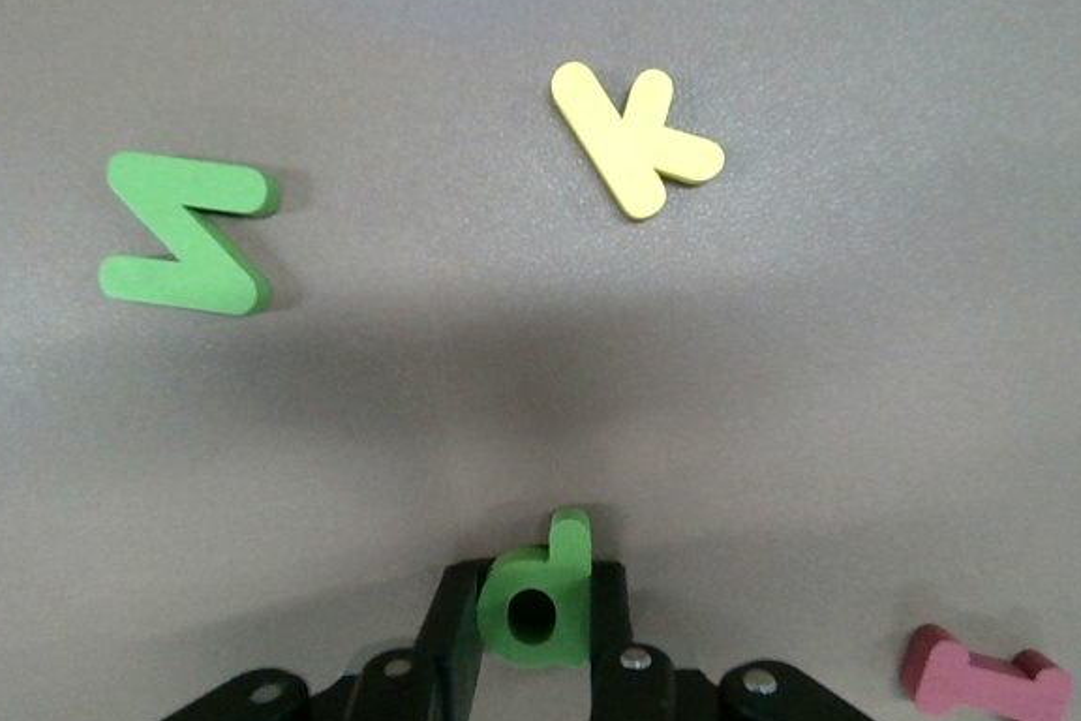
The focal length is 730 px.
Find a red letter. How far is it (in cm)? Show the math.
Pixel: (989, 682)
Edges: (904, 661), (1069, 705)
Span in pixels = sqrt((1069 - 904)^2 + (705 - 661)^2) = 171 px
Real span: about 3.4 cm
Depth = focal length * real span / span in pixels = 730 * 3.4 / 171 = 14.5 cm
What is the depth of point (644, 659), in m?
0.116
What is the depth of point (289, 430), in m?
0.152
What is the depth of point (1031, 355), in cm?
15.2
